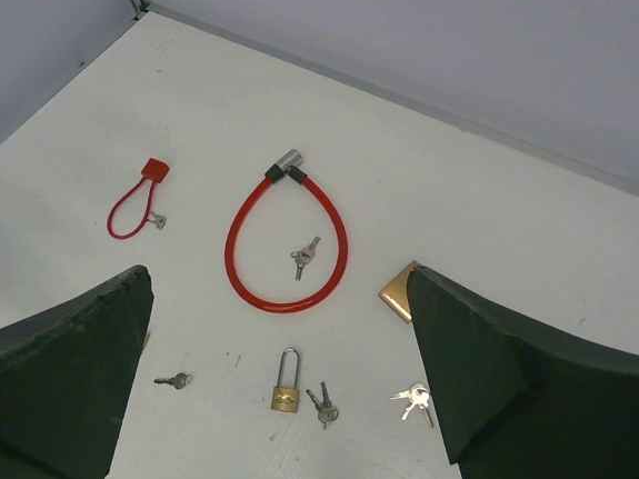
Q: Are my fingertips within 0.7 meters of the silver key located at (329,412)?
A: yes
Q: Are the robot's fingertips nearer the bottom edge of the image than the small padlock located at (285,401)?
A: no
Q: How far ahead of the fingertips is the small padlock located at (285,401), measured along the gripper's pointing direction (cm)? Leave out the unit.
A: 7.6
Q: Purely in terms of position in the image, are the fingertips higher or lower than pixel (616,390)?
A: higher
